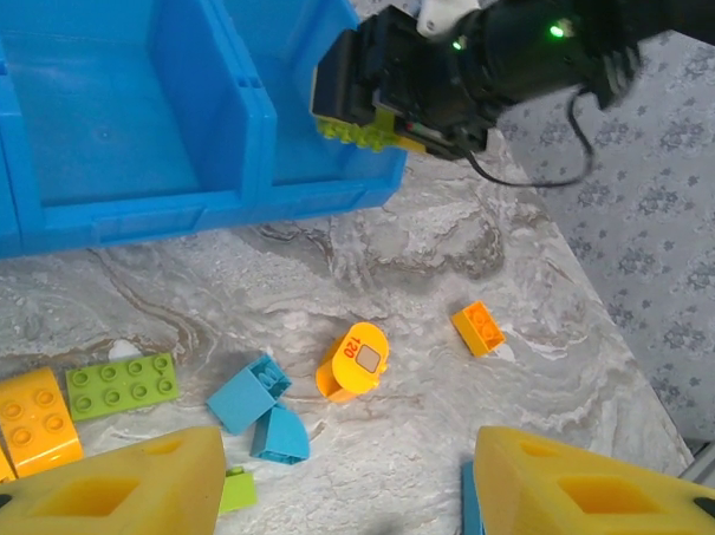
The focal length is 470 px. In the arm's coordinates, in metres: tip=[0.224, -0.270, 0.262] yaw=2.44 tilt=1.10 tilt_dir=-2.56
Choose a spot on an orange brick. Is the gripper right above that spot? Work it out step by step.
Orange brick: pixel (38, 430)
Going straight down, the gripper lands at: (154, 534)
Gap right in the picture ≈ -0.076 m
Gap up in the picture ≈ 0.046 m
Picture right, in the arm's axes = (cos(yaw), sin(yaw)) = (cos(2.44), sin(2.44)) = (-0.764, 0.645)
Picture up, in the arm's axes = (-sin(yaw), cos(yaw)) = (-0.645, -0.764)
Move = gap right · picture right + gap up · picture up = -0.076 · (-0.764, 0.645) + 0.046 · (-0.645, -0.764) = (0.028, -0.084) m
New position = tip + move = (0.224, -0.270) + (0.028, -0.084) = (0.252, -0.354) m
Length of the move = √(0.028² + (-0.084)²) = 0.089 m
Lined up (within 0.02 m)? 0.089 ≥ 0.02, so no
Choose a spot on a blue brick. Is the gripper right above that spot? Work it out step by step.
Blue brick: pixel (254, 390)
Going straight down, the gripper lands at: (154, 534)
Gap right in the picture ≈ 0.040 m
Gap up in the picture ≈ 0.084 m
Picture right, in the arm's axes = (cos(yaw), sin(yaw)) = (cos(2.44), sin(2.44)) = (-0.764, 0.645)
Picture up, in the arm's axes = (-sin(yaw), cos(yaw)) = (-0.645, -0.764)
Move = gap right · picture right + gap up · picture up = 0.040 · (-0.764, 0.645) + 0.084 · (-0.645, -0.764) = (-0.085, -0.038) m
New position = tip + move = (0.224, -0.270) + (-0.085, -0.038) = (0.139, -0.308) m
Length of the move = √((-0.085)² + (-0.038)²) = 0.093 m
Lined up (within 0.02 m)? 0.093 ≥ 0.02, so no
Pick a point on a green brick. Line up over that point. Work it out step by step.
Green brick: pixel (109, 389)
Going straight down, the gripper lands at: (154, 534)
Gap right in the picture ≈ -0.046 m
Gap up in the picture ≈ 0.078 m
Picture right, in the arm's axes = (cos(yaw), sin(yaw)) = (cos(2.44), sin(2.44)) = (-0.764, 0.645)
Picture up, in the arm's axes = (-sin(yaw), cos(yaw)) = (-0.645, -0.764)
Move = gap right · picture right + gap up · picture up = -0.046 · (-0.764, 0.645) + 0.078 · (-0.645, -0.764) = (-0.015, -0.089) m
New position = tip + move = (0.224, -0.270) + (-0.015, -0.089) = (0.209, -0.359) m
Length of the move = √((-0.015)² + (-0.089)²) = 0.090 m
Lined up already (within 0.02 m)? 0.090 ≥ 0.02, so no
